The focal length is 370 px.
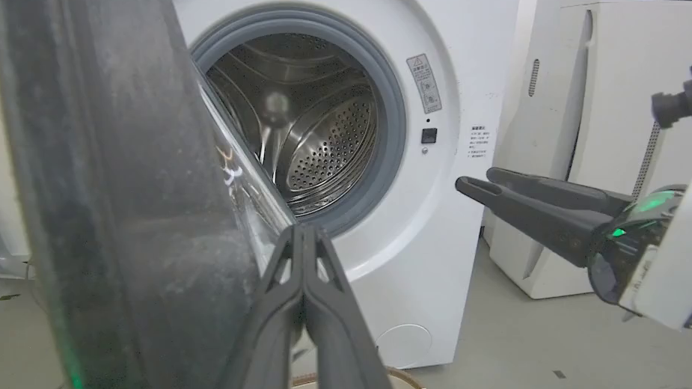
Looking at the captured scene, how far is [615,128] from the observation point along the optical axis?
762 millimetres

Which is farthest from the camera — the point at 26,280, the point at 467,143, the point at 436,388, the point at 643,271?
the point at 26,280

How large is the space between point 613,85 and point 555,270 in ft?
1.413

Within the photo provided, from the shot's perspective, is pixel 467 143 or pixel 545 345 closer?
pixel 467 143

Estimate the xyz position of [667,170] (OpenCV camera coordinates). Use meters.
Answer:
(0.687, -0.052, 0.818)

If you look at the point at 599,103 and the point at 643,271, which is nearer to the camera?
the point at 643,271

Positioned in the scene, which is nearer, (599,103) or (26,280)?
(599,103)

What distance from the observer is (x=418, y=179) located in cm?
57.4

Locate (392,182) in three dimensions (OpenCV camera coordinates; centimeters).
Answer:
(6.8, -1.7, 56.8)

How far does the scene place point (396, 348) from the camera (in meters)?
0.677

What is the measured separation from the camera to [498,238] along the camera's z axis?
1.067 m

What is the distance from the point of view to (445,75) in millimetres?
517

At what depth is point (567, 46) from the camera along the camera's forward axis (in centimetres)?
75.9

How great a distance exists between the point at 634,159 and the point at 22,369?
138.3cm

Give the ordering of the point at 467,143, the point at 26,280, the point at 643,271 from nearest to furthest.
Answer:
1. the point at 643,271
2. the point at 467,143
3. the point at 26,280

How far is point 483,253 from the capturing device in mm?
1158

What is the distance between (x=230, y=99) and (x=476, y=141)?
1.743 ft

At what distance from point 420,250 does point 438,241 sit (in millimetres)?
34

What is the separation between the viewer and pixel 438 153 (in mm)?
563

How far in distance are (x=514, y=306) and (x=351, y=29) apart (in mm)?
788

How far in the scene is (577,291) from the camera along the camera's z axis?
95.6 cm

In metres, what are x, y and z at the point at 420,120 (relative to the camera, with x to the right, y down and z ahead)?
(0.103, -0.105, 0.540)

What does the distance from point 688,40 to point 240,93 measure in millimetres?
897
